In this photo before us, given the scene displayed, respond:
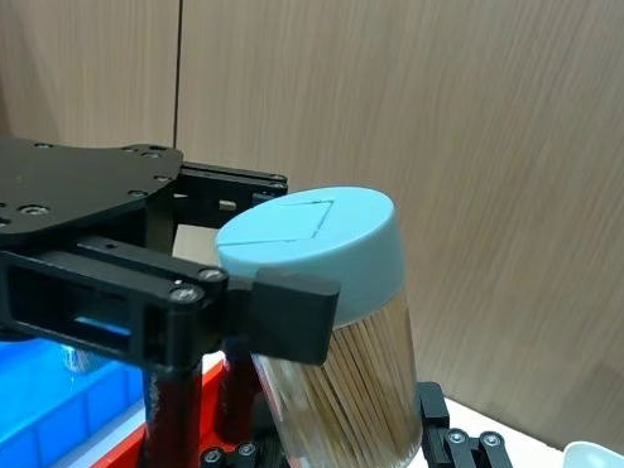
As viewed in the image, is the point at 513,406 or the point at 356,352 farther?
the point at 513,406

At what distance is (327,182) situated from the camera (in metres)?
0.585

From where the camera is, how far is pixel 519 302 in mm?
515

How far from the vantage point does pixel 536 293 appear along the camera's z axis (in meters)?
0.503

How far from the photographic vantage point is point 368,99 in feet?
1.740

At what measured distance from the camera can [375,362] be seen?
0.118 meters

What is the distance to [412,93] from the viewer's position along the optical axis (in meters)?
0.505

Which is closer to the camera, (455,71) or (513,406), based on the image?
(455,71)

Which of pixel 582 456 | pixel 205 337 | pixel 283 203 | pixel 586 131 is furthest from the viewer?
pixel 586 131

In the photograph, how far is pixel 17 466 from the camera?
0.393m

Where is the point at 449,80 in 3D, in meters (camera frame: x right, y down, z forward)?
(0.134, -0.150, 0.483)

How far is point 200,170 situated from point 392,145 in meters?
0.385

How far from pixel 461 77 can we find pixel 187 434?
0.398m

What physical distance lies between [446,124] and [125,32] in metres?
0.437

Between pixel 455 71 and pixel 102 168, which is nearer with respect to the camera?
pixel 102 168

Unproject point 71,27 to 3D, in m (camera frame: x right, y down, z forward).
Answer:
(-0.329, -0.284, 0.704)

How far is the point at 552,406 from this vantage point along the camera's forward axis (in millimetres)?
532

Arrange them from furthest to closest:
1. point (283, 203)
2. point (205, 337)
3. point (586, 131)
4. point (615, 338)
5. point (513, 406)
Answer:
point (513, 406) > point (615, 338) > point (586, 131) > point (283, 203) > point (205, 337)

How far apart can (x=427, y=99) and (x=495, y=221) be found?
0.143 m

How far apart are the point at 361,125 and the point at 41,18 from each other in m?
0.509

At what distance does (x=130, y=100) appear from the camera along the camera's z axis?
2.281 ft

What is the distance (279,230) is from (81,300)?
0.145 feet

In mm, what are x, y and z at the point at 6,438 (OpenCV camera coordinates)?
(-226, 152, 373)
